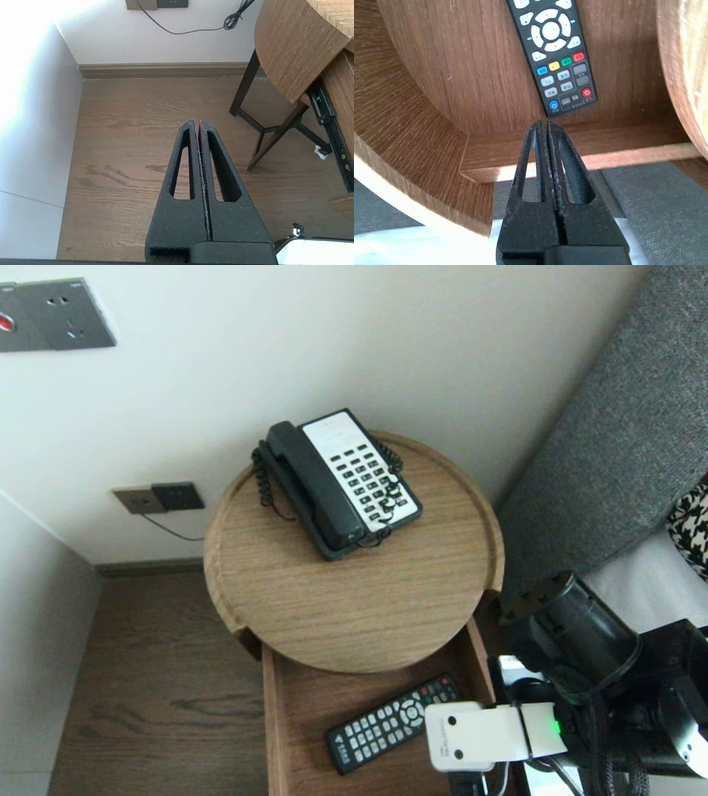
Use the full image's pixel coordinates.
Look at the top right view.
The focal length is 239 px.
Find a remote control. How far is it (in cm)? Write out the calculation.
Position in the image: (553, 54)
Edges: (527, 60), (583, 41)
Apparent span = sqrt((583 - 527)**2 + (60 - 41)**2) = 59 px
Actual span ~ 4.7 cm
Depth = focal length * actual span / apparent span = 239 * 4.7 / 59 = 19.0 cm
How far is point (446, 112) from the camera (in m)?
0.229
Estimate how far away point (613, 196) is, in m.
0.534
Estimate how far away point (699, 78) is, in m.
0.117
